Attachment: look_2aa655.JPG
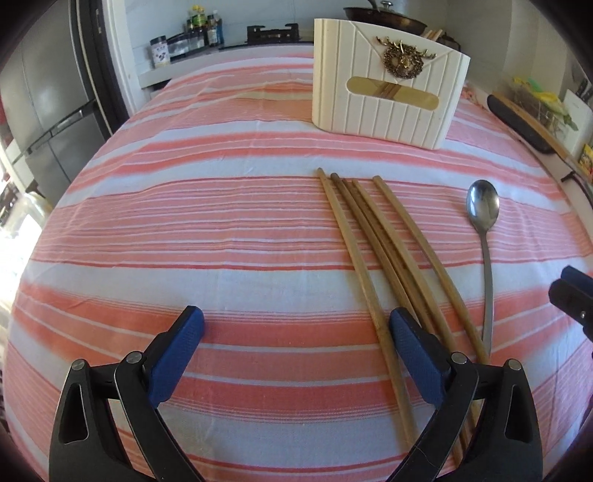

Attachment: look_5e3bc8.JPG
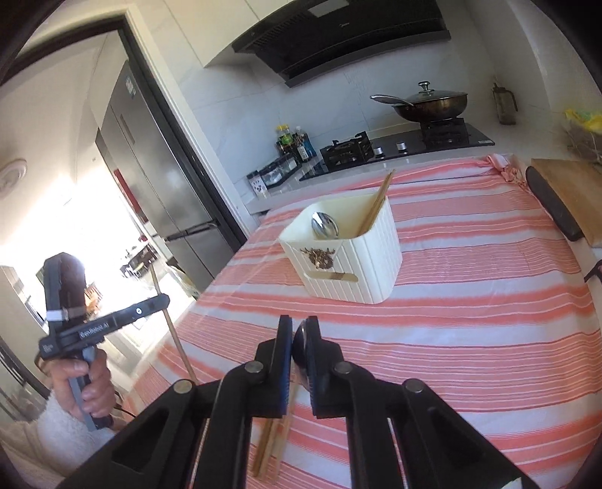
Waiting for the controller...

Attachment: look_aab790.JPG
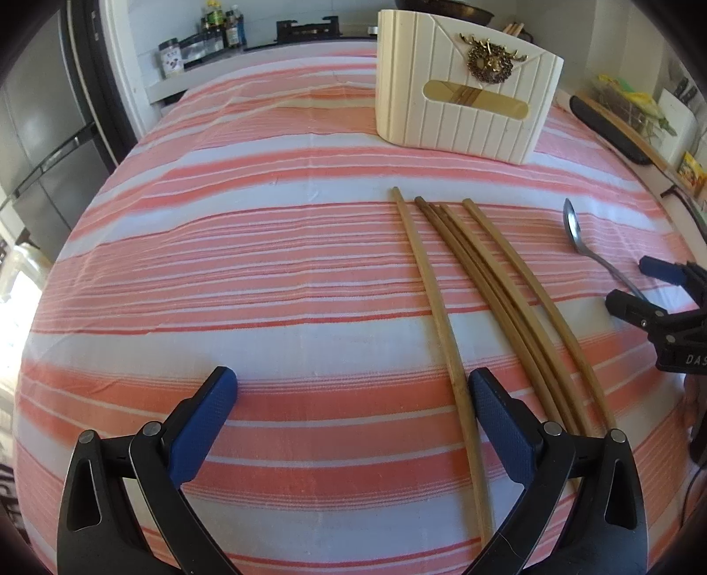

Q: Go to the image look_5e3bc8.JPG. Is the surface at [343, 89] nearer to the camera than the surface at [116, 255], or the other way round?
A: the surface at [343, 89]
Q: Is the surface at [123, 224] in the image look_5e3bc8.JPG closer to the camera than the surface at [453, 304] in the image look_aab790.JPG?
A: no
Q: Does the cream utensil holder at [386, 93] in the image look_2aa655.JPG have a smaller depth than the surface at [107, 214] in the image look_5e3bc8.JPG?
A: yes
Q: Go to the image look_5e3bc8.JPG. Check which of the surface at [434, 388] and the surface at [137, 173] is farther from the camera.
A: the surface at [137, 173]
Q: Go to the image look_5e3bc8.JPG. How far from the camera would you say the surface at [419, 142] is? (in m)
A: 0.682 metres
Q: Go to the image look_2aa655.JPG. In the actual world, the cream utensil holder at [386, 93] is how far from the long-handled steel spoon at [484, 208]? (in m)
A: 0.136 metres
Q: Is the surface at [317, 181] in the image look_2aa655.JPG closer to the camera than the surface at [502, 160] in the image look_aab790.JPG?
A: yes
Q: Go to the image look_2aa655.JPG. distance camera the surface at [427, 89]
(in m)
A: 0.153 metres
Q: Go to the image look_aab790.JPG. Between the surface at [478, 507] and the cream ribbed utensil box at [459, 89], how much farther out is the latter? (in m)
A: 0.080 metres
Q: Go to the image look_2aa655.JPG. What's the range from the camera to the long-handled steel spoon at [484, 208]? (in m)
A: 0.137 metres
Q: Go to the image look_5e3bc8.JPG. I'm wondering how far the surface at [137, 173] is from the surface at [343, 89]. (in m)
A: 1.298 metres
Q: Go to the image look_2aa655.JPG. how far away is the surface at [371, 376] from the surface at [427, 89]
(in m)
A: 0.237 metres
